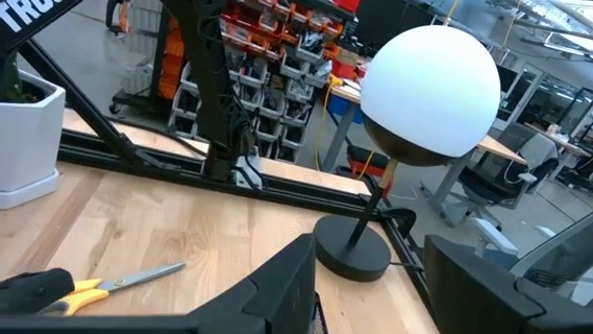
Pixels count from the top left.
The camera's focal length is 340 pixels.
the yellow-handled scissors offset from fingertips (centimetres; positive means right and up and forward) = [-28.0, -17.8, 20.7]
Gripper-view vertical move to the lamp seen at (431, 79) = up
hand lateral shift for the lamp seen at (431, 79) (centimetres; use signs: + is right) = 11.3
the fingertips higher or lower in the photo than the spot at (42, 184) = lower
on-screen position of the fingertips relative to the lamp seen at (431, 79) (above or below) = below
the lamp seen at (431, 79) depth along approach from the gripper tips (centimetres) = 35.6
